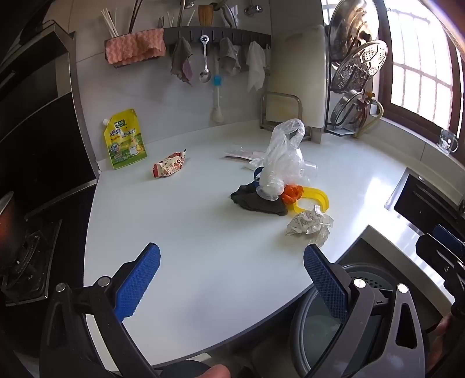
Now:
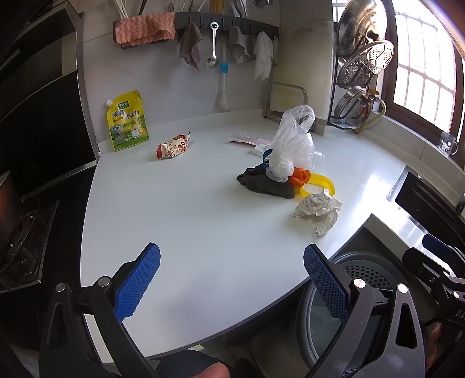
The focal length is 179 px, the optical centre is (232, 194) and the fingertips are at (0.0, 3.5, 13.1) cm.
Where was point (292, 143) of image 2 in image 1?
[281, 160]
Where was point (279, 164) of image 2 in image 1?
[268, 183]
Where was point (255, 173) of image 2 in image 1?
[249, 190]
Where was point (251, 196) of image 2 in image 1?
[244, 214]
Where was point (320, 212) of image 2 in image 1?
[311, 230]
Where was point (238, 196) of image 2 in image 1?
[232, 214]
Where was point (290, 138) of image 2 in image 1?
[280, 156]
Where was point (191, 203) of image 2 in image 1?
[186, 222]
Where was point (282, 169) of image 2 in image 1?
[271, 188]
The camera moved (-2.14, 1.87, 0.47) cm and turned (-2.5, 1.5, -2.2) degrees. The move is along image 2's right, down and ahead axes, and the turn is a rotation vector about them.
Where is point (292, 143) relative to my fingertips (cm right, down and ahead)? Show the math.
Match in image 1: (281, 160)
Lens distortion: too large to triangulate
Estimated depth ≈ 25.0 cm
Right of the camera ≈ 9.0 cm
Down from the camera ≈ -7.8 cm
From the fingertips = (right, down, depth) - fingertips = (9.0, -7.8, 25.0) - (0.0, 3.5, 13.1) = (9.0, -11.3, 11.9) cm
If I closed now, would that point be between the fingertips? no
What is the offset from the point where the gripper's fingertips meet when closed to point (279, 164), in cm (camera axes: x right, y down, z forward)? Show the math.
Match in image 1: (268, 183)
Lens distortion: small
With the camera's turn undone = (268, 183) rotated by (2.5, -1.5, 2.2) degrees = (264, 177)
Disparity in x = 264 - 279 = -15 px
Pixels from centre = 264 - 232 = 32 px
Depth = (focal length * move right - pixels from centre * move ahead) / disparity = (179 * (-2.14) - 32 * 0.47) / (-15) = (-383.06 - 15.04) / (-15) = -398.1 / (-15) = 26.5 cm
Right of the camera ≈ 7.1 cm
Down from the camera ≈ -4.6 cm
From the fingertips = (right, down, depth) - fingertips = (7.1, -4.6, 26.5) - (0.0, 3.5, 13.1) = (7.1, -8.1, 13.4) cm
If I closed now, would that point be between the fingertips? no
